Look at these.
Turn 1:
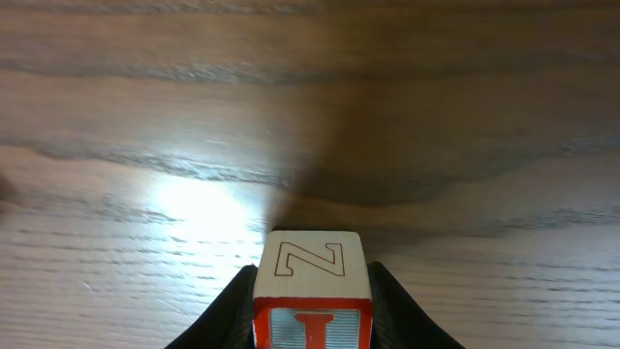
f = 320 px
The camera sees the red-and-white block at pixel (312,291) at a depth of 7.4 cm.
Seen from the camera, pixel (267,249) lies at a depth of 9.1 cm.
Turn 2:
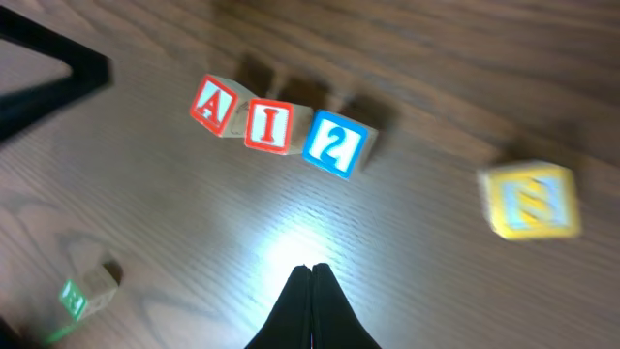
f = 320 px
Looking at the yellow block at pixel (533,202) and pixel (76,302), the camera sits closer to the yellow block at pixel (533,202).
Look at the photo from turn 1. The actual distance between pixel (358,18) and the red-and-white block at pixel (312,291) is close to 6.9 cm.
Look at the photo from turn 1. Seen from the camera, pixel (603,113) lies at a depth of 8.5 cm.
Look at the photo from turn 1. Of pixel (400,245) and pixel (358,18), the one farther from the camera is pixel (400,245).
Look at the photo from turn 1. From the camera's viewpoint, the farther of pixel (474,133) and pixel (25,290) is pixel (25,290).
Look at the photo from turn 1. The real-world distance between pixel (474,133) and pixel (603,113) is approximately 3.4 cm.
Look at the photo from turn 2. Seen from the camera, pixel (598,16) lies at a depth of 14.7 cm.
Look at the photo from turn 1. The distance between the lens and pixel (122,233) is 10.7 cm.
